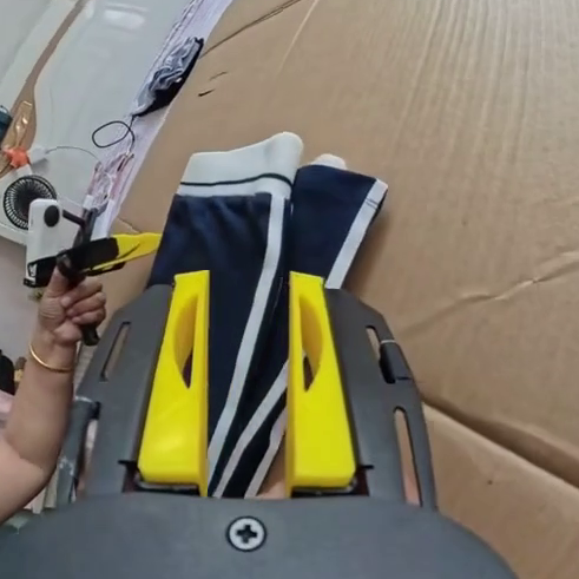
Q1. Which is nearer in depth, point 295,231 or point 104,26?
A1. The nearer one is point 295,231.

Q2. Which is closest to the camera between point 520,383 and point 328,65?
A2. It's point 520,383.

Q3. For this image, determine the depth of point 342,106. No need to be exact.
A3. It's about 42 centimetres away.

